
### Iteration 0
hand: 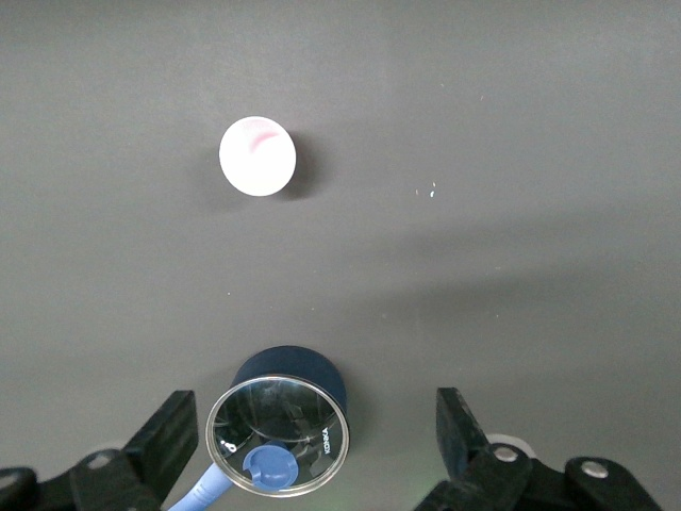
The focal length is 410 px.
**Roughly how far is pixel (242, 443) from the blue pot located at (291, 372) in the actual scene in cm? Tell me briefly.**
About 12.2 cm apart.


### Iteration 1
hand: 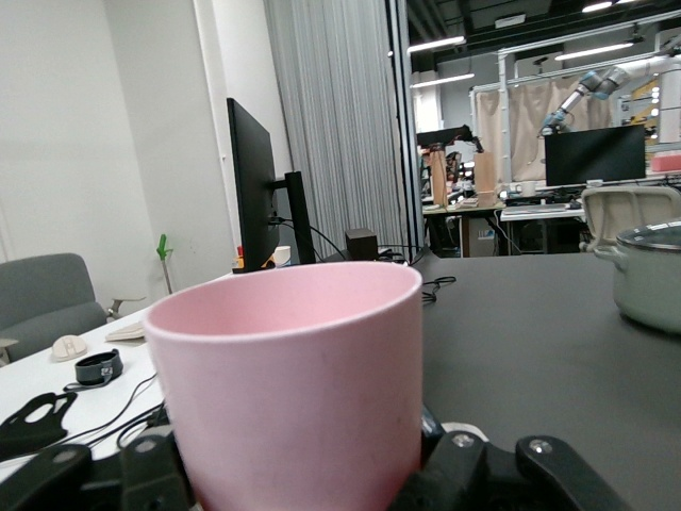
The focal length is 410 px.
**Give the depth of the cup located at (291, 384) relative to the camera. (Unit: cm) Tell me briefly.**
7.9 cm from the camera.

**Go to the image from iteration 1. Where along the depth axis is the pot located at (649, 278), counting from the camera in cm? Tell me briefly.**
Close to 62.6 cm.

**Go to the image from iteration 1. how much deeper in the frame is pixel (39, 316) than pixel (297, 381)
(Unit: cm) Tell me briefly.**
169.1 cm behind.

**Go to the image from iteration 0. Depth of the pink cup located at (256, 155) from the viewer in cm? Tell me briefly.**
Somewhere near 47.8 cm.

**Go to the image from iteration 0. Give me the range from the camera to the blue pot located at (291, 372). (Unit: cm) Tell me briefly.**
Roughly 48.8 cm.

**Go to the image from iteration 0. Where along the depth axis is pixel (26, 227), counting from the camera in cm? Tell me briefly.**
51.6 cm, roughly.

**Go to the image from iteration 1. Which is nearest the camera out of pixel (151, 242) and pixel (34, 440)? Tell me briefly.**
That's pixel (34, 440).

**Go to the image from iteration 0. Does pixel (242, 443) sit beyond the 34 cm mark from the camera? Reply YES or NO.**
YES

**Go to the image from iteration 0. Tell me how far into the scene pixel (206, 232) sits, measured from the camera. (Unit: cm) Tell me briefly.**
51.4 cm.

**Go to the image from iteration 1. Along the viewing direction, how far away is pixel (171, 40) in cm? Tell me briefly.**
Roughly 224.2 cm.

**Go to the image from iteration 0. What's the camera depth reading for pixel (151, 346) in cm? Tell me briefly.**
That's 55.9 cm.

